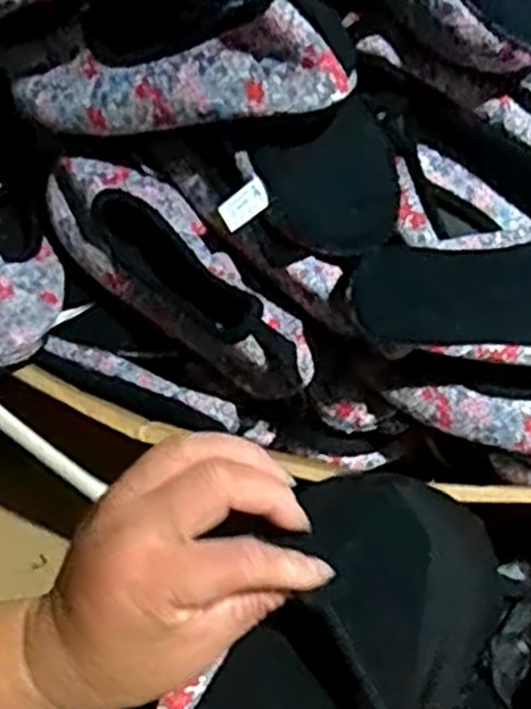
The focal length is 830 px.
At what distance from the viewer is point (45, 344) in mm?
661

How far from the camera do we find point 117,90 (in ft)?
1.963

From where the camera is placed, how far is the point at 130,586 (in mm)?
312

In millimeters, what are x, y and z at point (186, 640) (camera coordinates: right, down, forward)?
(-32, 114, 323)

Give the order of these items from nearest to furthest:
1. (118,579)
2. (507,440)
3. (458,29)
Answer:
(118,579), (458,29), (507,440)

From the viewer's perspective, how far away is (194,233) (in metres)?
0.634

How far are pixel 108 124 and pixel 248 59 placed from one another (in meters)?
0.112

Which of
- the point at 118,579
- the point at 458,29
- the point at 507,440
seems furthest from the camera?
the point at 507,440

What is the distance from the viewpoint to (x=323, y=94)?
0.553 metres

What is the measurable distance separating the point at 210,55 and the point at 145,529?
0.351 metres

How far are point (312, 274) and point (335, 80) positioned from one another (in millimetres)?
118

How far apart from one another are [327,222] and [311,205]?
0.016 metres

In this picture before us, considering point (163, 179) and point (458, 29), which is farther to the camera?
point (163, 179)

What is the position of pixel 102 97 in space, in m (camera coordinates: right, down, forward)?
(-0.104, -0.165, 0.605)

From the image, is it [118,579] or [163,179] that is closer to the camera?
[118,579]

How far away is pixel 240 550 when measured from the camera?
32.0 centimetres

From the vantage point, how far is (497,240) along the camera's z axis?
0.591 meters

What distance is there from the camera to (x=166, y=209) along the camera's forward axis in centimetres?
63.6

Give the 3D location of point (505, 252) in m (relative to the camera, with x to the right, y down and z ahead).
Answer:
(0.169, -0.070, 0.590)

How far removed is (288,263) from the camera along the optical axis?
58.3cm

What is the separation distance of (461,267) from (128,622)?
0.363m

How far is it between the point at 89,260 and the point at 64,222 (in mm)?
35
